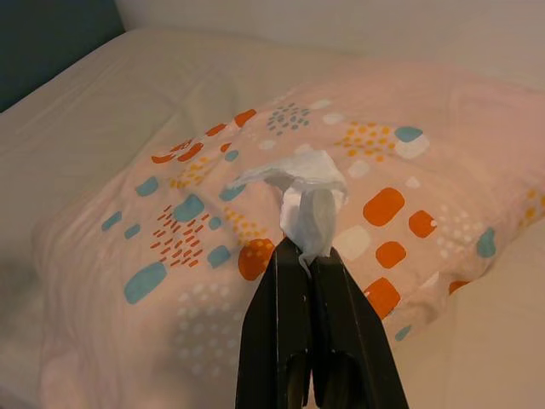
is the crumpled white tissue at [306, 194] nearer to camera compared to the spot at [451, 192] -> yes
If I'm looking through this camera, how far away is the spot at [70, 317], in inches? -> 11.9
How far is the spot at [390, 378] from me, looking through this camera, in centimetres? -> 6.3
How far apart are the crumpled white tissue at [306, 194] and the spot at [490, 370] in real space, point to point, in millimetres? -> 374
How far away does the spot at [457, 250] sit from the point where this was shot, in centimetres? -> 27.8
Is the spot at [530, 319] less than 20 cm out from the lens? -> no
